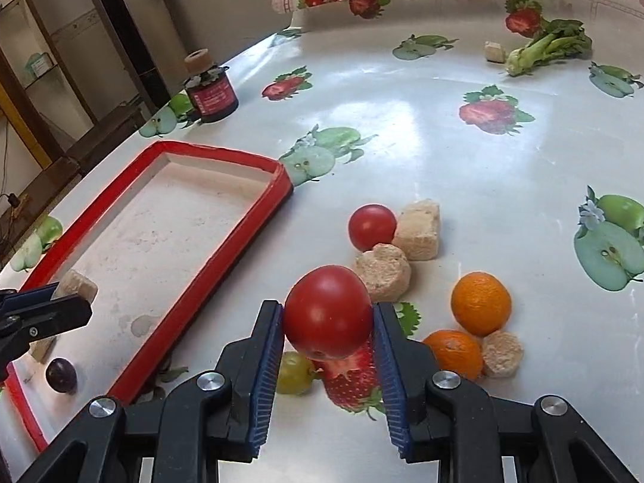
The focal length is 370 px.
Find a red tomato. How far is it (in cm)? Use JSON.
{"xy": [326, 318], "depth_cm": 10.6}
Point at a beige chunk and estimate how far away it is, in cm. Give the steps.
Position in the image: (382, 268)
Opposite edges: (371, 249), (399, 297)
Size in the image = √((399 − 371)² + (297 − 249)²) = 56 px
Physical size ≈ 3.3 cm
Distance = focal length × physical size / size in the image = 370 × 3.3 / 56 = 21.8 cm
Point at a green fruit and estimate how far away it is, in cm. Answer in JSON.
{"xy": [611, 254], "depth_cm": 19.2}
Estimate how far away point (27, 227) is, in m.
1.34
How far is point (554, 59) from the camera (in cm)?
36.9
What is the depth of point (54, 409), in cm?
21.0
